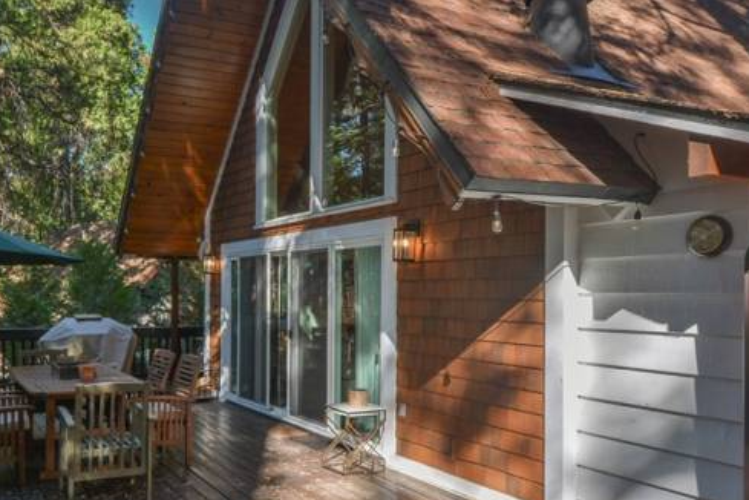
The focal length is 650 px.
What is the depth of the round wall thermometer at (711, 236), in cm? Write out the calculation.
Edges: (685, 236), (732, 236)
Actual size ~ 25.1 cm
Size in the image = 732 - 685 = 47 px
Distance from the camera = focal length * actual size / size in the image = 650 * 25.1 / 47 = 347.1 cm
